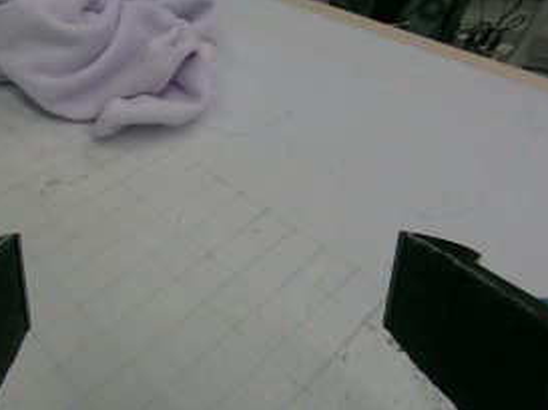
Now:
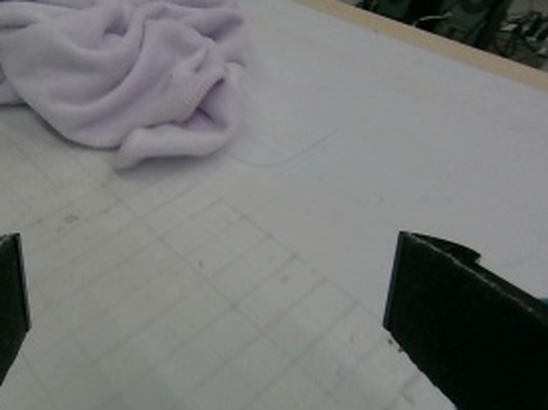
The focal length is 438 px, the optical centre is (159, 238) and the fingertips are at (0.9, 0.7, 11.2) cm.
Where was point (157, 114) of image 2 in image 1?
[134, 85]
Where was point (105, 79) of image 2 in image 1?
[84, 52]
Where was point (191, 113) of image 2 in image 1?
[166, 84]
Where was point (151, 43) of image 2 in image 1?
[128, 20]
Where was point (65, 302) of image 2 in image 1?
[49, 255]
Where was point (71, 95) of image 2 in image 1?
[51, 68]
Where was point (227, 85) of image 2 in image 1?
[200, 59]
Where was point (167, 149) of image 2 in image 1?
[144, 117]
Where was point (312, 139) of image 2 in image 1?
[279, 111]
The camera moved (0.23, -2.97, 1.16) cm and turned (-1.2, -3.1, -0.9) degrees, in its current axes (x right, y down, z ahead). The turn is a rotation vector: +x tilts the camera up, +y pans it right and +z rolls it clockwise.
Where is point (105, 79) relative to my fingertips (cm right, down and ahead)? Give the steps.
In image 1: (84, 52)
Lens distortion: small
Corrected for the turn = (84, 52) rotated by (1.2, 3.1, 0.9) degrees = (111, 42)
Parallax in y = 42 - 79 = -37 px
Pixels from centre = 42 - 238 = -196 px
Depth = (focal length * move down - pixels from centre * move ahead) / parallax = (438 * (-2.97) - (-196) * 1.16) / (-37) = (-1300.86 - (-227.36)) / (-37) = -1073.5 / (-37) = 29.0 cm
Right of the camera = (x - centre x) * depth / focal length = (105 - 159) * 29.0 / 438 = -3.6 cm
Down from the camera = (y - centre y) * depth / focal length = (79 - 238) * 29.0 / 438 = -10.5 cm
Offset = (right, down, depth) - fingertips = (-3.6, -10.5, 29.0) - (0.9, 0.7, 11.2) = (-4.5, -11.2, 17.8) cm
Between the fingers? no
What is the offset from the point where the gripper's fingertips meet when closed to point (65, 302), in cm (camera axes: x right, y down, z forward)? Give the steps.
In image 1: (49, 255)
Lens distortion: small
Corrected for the turn = (49, 255) rotated by (1.2, 3.1, 0.9) degrees = (74, 244)
Parallax in y = 244 - 302 = -58 px
Pixels from centre = 244 - 238 = 6 px
Depth = (focal length * move down - pixels from centre * move ahead) / parallax = (438 * (-2.97) - 6 * 1.16) / (-58) = (-1300.86 - 6.96) / (-58) = -1307.82 / (-58) = 22.5 cm
Right of the camera = (x - centre x) * depth / focal length = (65 - 159) * 22.5 / 438 = -4.8 cm
Down from the camera = (y - centre y) * depth / focal length = (302 - 238) * 22.5 / 438 = 3.3 cm
Offset = (right, down, depth) - fingertips = (-4.8, 3.3, 22.5) - (0.9, 0.7, 11.2) = (-5.7, 2.6, 11.3) cm
Between the fingers? no
